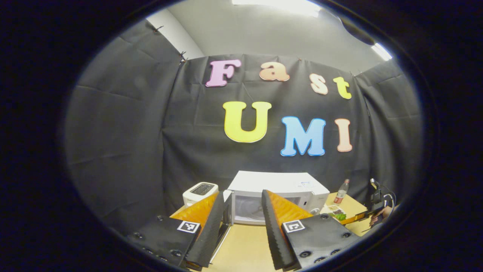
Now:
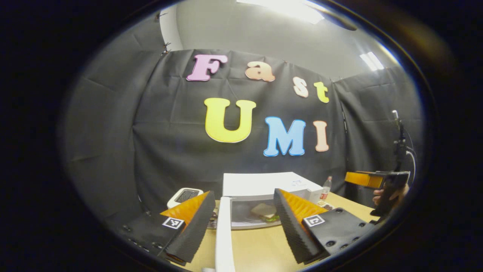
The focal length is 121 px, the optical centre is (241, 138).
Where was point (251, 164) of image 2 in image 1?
[268, 163]
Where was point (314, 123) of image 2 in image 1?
[336, 121]
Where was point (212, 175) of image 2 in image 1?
[231, 173]
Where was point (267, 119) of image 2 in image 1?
[284, 119]
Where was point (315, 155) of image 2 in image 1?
[337, 155]
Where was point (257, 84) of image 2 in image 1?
[272, 85]
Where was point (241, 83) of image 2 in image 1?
[257, 85]
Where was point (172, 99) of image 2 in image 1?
[195, 105]
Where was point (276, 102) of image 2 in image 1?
[293, 102]
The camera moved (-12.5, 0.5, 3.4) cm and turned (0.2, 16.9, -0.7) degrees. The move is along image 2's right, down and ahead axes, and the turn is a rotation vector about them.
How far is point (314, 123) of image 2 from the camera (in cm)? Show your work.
Same point in image 1: (336, 121)
Lens distortion: too large to triangulate
Depth ~ 94.5 cm
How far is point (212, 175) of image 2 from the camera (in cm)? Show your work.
Same point in image 1: (231, 173)
Lens distortion: too large to triangulate
Depth ~ 71.8 cm
